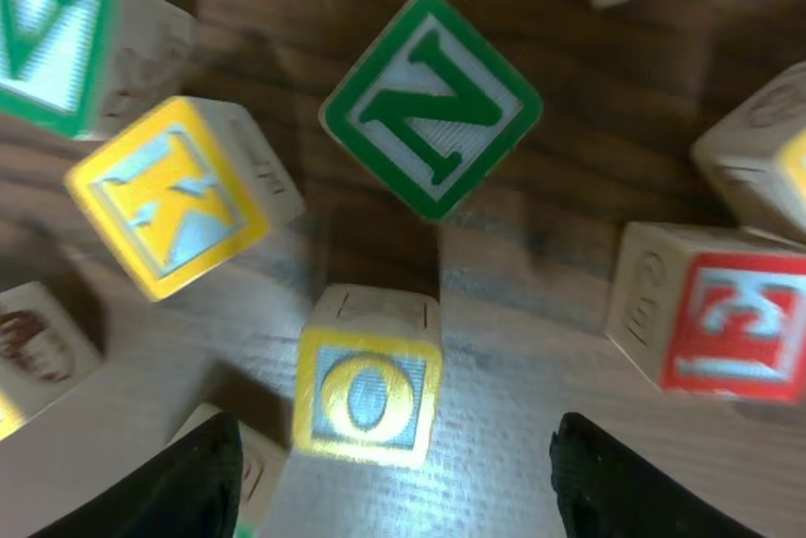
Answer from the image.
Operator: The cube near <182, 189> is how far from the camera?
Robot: Close to 9.2 centimetres.
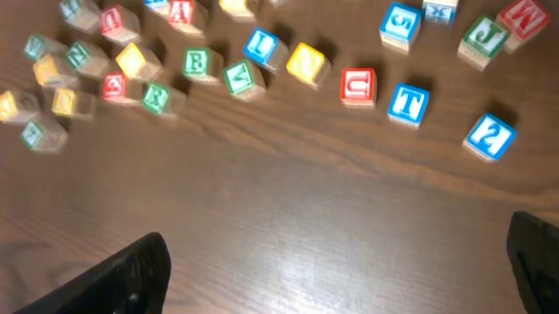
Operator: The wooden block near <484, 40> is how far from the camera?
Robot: Close to 28.8 centimetres.
